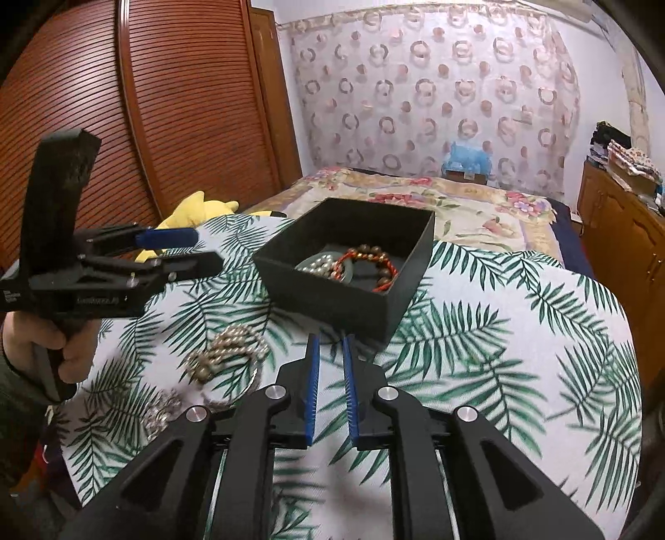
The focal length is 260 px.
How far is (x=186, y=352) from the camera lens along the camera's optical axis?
0.710ft

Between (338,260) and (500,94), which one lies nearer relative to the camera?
(338,260)

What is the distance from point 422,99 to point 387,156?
59.4 cm

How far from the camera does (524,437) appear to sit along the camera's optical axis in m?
0.109

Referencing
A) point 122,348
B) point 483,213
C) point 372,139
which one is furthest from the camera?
point 372,139

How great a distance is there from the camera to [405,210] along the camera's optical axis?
0.247 meters

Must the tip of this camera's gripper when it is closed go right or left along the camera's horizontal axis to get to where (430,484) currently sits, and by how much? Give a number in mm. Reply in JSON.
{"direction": "right", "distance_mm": 22}

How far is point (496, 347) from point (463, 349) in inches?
1.20

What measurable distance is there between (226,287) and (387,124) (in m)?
1.993

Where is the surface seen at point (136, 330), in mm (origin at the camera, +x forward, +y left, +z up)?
(252, 247, -63)

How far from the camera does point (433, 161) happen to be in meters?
1.761

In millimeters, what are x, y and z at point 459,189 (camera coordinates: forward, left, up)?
(1112, -643, 455)

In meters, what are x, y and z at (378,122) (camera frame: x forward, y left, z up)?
(1.754, -0.383, 1.267)

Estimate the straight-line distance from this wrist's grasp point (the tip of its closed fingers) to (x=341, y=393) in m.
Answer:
0.059

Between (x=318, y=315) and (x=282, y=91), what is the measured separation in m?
2.356

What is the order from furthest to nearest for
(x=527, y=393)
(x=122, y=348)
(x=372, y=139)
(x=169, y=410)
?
(x=372, y=139)
(x=122, y=348)
(x=169, y=410)
(x=527, y=393)

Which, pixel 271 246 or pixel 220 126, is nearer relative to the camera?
pixel 271 246

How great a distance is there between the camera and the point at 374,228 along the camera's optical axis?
27.7cm

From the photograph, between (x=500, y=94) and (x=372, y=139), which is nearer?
(x=500, y=94)

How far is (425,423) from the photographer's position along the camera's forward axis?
0.064m

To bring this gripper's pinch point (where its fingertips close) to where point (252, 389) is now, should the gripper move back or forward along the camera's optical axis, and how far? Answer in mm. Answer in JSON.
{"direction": "forward", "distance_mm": 50}

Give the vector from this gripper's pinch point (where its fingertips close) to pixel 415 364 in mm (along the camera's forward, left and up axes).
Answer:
(47, -62, -26)

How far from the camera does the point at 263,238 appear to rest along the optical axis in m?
0.365

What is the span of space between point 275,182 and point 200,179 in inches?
19.96

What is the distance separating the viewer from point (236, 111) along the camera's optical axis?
0.995 metres

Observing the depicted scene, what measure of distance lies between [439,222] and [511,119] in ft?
4.300

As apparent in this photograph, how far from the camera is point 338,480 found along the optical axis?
0.120m
